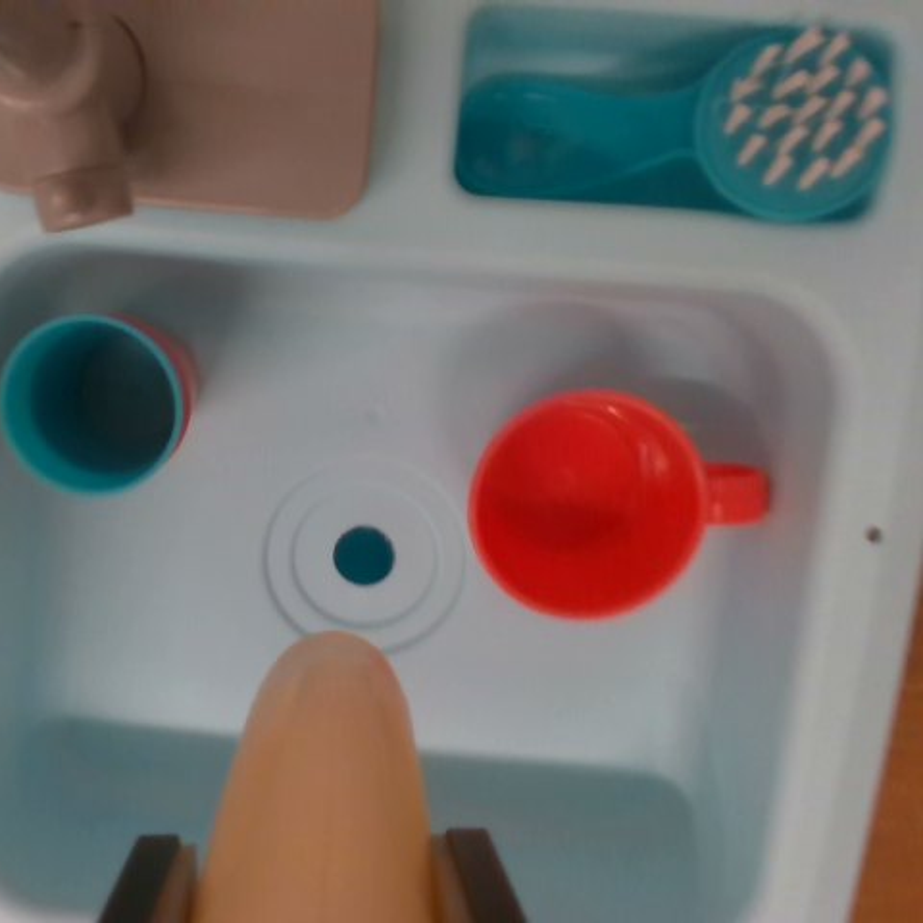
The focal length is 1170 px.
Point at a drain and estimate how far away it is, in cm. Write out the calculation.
Location: (364, 556)
Edge pixels: (342, 534), (386, 577)
Size in pixels = sqrt((386 - 342)**2 + (577 - 534)**2) = 62 px
Real size ~ 1.8 cm
Depth = focal length * real size / size in pixels = 1170 * 1.8 / 62 = 34.0 cm
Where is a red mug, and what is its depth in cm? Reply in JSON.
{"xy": [589, 504], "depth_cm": 33.0}
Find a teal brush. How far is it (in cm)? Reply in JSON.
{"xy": [770, 125], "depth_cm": 25.0}
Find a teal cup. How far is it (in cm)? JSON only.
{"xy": [91, 404], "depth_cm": 32.1}
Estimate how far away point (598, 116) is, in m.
0.281
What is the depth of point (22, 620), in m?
0.326
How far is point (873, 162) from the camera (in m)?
0.251
